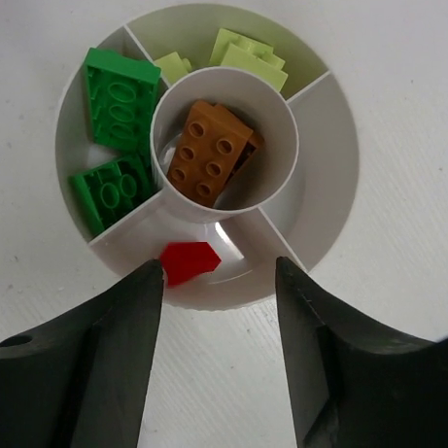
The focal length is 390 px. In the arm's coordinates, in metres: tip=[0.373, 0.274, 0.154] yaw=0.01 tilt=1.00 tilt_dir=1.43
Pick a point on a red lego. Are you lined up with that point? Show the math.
Red lego: pixel (186, 260)
Where the gripper would land if it went straight down: (192, 264)
Error right in the image ≈ -0.004 m
Error up in the image ≈ 0.002 m
Image right, in the arm's axes = (cos(yaw), sin(yaw)) = (cos(0.01), sin(0.01)) = (1.000, 0.010)
Image up, in the arm's axes = (-sin(yaw), cos(yaw)) = (-0.010, 1.000)
Move = error right × image right + error up × image up = -0.004 × (1.000, 0.010) + 0.002 × (-0.010, 1.000) = (-0.004, 0.002) m
New position = tip + move = (0.373, 0.274) + (-0.004, 0.002) = (0.369, 0.276) m
Distance to move = √((-0.004)² + 0.002²) = 0.004 m
Lined up (within 0.02 m)? 0.004 < 0.02, so yes
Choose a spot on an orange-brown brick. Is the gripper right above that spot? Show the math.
Orange-brown brick: pixel (214, 139)
Where the gripper would land if it went straight down: (192, 264)
Error right in the image ≈ 0.005 m
Error up in the image ≈ 0.061 m
Image right, in the arm's axes = (cos(yaw), sin(yaw)) = (cos(0.01), sin(0.01)) = (1.000, 0.010)
Image up, in the arm's axes = (-sin(yaw), cos(yaw)) = (-0.010, 1.000)
Move = error right × image right + error up × image up = 0.005 × (1.000, 0.010) + 0.061 × (-0.010, 1.000) = (0.004, 0.061) m
New position = tip + move = (0.373, 0.274) + (0.004, 0.061) = (0.377, 0.335) m
Distance to move = √(0.004² + 0.061²) = 0.061 m
Lined up (within 0.02 m)? 0.061 ≥ 0.02, so no
